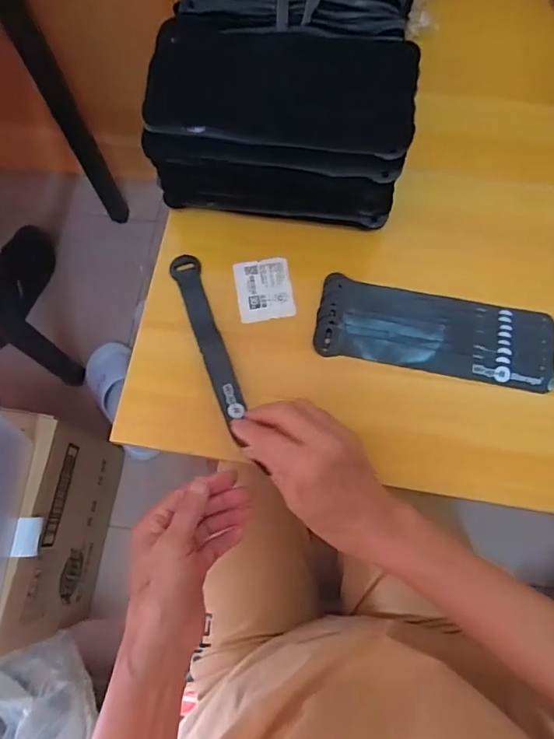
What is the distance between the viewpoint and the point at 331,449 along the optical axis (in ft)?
1.124

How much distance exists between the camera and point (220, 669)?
436 millimetres

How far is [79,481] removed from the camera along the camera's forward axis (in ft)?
2.439

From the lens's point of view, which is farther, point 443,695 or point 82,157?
point 82,157

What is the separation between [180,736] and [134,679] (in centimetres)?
12.7

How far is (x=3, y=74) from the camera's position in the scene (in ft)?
3.087

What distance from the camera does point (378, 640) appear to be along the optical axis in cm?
38.4

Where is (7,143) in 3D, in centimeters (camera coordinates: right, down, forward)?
(-53.4, -44.8, 101.8)

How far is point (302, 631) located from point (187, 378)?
0.769 feet

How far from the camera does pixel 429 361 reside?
43.5 cm

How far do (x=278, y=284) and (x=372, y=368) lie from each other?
0.113 m

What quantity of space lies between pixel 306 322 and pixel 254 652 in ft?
0.929

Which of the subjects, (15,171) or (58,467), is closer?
(58,467)

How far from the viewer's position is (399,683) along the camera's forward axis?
329mm

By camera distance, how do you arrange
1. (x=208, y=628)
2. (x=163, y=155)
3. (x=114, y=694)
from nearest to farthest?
(x=114, y=694)
(x=163, y=155)
(x=208, y=628)

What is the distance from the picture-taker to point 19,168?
1062mm

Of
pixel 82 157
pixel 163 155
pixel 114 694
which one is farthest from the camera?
pixel 82 157

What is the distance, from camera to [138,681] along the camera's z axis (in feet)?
1.013

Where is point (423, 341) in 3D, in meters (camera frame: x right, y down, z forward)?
(0.125, -0.024, 0.439)

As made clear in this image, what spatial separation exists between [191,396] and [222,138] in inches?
8.11

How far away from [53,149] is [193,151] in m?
0.835

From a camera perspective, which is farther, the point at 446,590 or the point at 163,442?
the point at 163,442

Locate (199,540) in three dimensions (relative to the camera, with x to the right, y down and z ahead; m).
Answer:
(-0.061, 0.134, 0.404)
